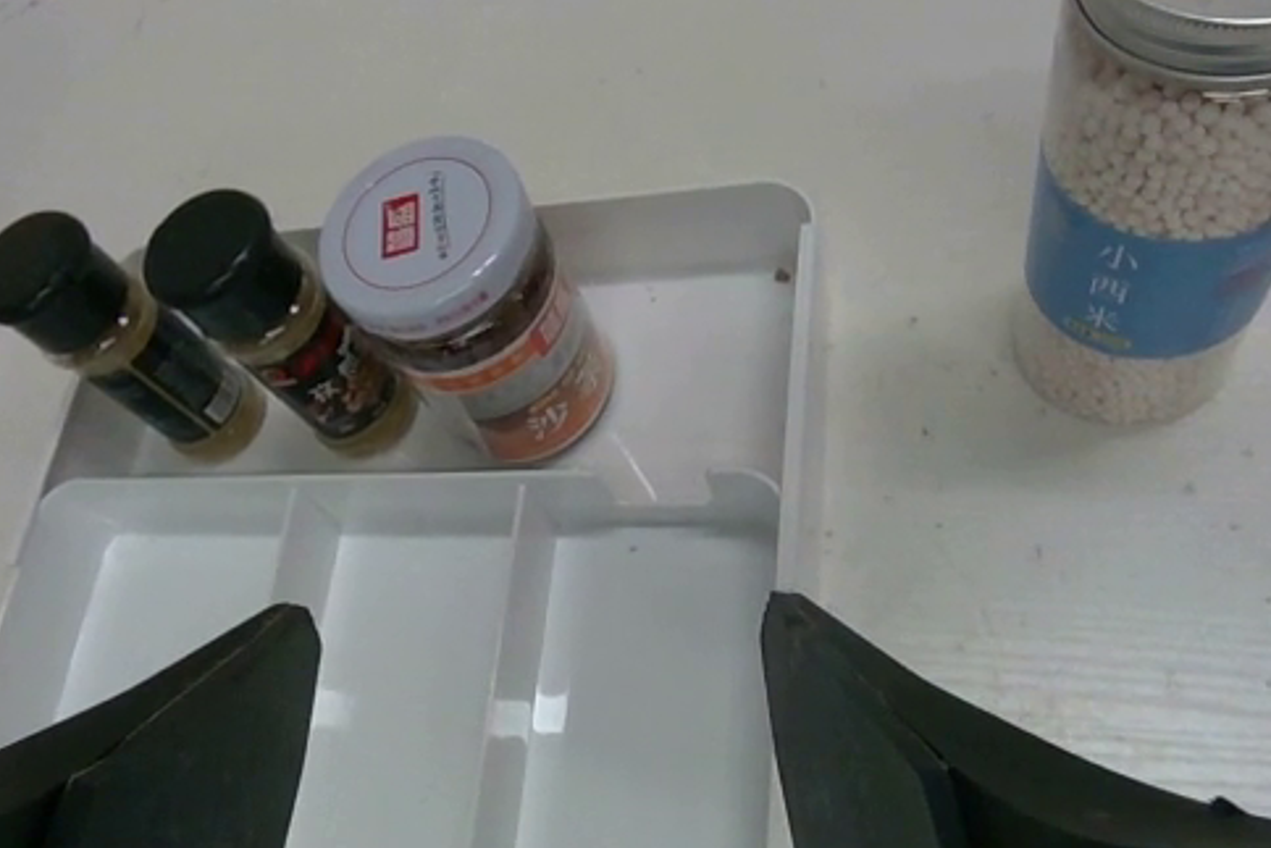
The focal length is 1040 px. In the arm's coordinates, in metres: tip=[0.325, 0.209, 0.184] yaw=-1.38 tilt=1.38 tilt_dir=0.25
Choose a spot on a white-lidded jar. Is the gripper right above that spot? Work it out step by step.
White-lidded jar: pixel (1235, 1)
Where the gripper would land: (740, 825)
Error right in the picture ≈ 0.123 m
Error up in the picture ≈ 0.101 m
Picture right, in the arm's axes = (cos(yaw), sin(yaw)) = (cos(-1.38), sin(-1.38)) = (0.190, -0.982)
Picture up, in the arm's axes = (-sin(yaw), cos(yaw)) = (0.982, 0.190)
Move = error right × picture right + error up × picture up = 0.123 × (0.190, -0.982) + 0.101 × (0.982, 0.190) = (0.123, -0.102) m
Goal = tip + move = (0.325, 0.209) + (0.123, -0.102) = (0.448, 0.107) m
Distance to move = √(0.123² + (-0.102)²) = 0.160 m
Lined up (within 0.02 m)? 0.160 ≥ 0.02, so no
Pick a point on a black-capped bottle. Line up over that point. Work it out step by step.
Black-capped bottle: pixel (45, 282)
Where the gripper would land: (740, 825)
Error right in the picture ≈ -0.174 m
Error up in the picture ≈ 0.149 m
Picture right, in the arm's axes = (cos(yaw), sin(yaw)) = (cos(-1.38), sin(-1.38)) = (0.190, -0.982)
Picture up, in the arm's axes = (-sin(yaw), cos(yaw)) = (0.982, 0.190)
Move = error right × picture right + error up × picture up = -0.174 × (0.190, -0.982) + 0.149 × (0.982, 0.190) = (0.113, 0.199) m
Goal = tip + move = (0.325, 0.209) + (0.113, 0.199) = (0.438, 0.408) m
Distance to move = √(0.113² + 0.199²) = 0.229 m
Lined up already (within 0.02 m)? 0.229 ≥ 0.02, so no
